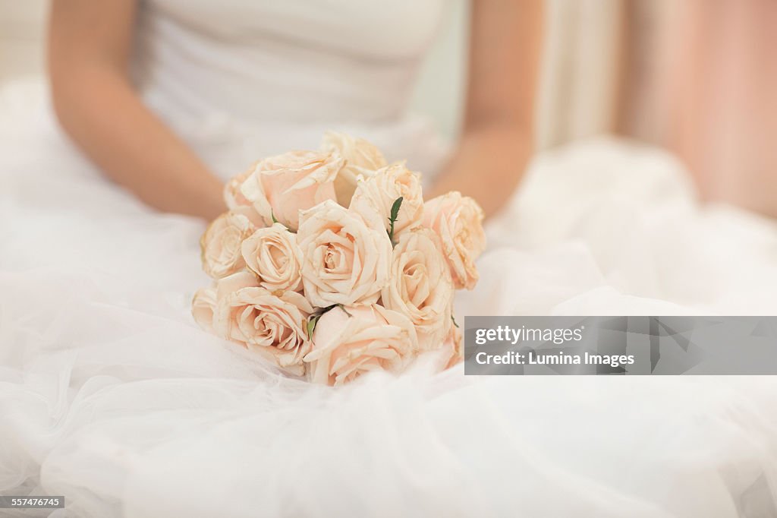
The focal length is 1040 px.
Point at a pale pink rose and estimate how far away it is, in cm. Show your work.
Position in the image: (421, 286)
Edge pixels: (412, 230), (432, 349)
Size in the image = √((432 − 412)² + (349 − 230)²) = 121 px
Actual size ≈ 9.0 cm
Depth = focal length × actual size / size in the image = 1040 × 9.0 / 121 = 77.4 cm
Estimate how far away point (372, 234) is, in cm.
74.7
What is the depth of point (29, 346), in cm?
83.4
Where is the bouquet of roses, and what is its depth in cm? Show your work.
Position in the image: (338, 263)
Edge pixels: (203, 261), (474, 263)
Size in the image = √((474 − 203)² + (263 − 261)²) = 271 px
Actual size ≈ 20.2 cm
Depth = focal length × actual size / size in the image = 1040 × 20.2 / 271 = 77.5 cm
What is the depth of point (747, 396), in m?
0.758
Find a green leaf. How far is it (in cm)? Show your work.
Position in the image: (394, 217)
Edge pixels: (391, 243), (400, 196)
Size in the image = √((400 − 391)² + (243 − 196)²) = 48 px
Actual size ≈ 3.6 cm
Depth = focal length × actual size / size in the image = 1040 × 3.6 / 48 = 78.0 cm
